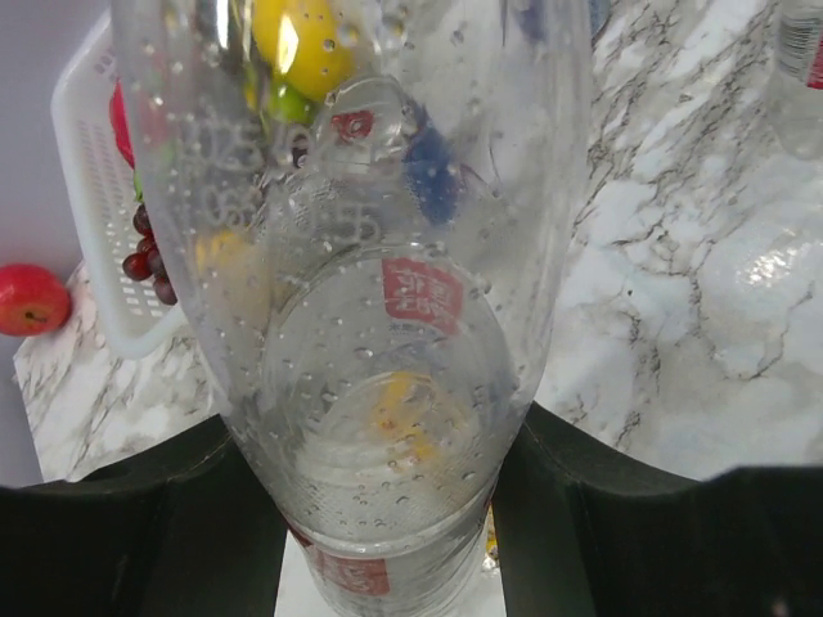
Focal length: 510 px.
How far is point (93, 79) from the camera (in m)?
0.47
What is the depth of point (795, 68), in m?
0.20
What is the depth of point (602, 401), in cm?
27.1
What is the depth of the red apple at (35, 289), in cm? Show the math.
Actual span ~ 7.6 cm
Edges: (35, 265), (35, 334)
Span in pixels = 334 - 265 = 69 px
Depth = focal length * actual span / span in pixels = 510 * 7.6 / 69 = 56.2 cm
